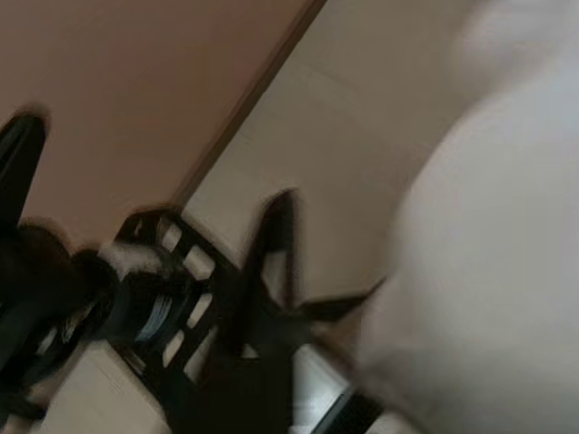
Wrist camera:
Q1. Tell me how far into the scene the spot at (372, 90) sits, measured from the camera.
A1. 986 mm.

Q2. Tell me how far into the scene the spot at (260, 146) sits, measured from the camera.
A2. 1134 mm.

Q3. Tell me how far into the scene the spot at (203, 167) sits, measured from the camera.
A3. 1131 mm.

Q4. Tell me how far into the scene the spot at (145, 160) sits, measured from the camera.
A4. 1015 mm.

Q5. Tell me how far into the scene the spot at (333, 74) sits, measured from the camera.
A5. 1038 mm.

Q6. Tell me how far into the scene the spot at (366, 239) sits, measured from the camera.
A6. 979 mm.

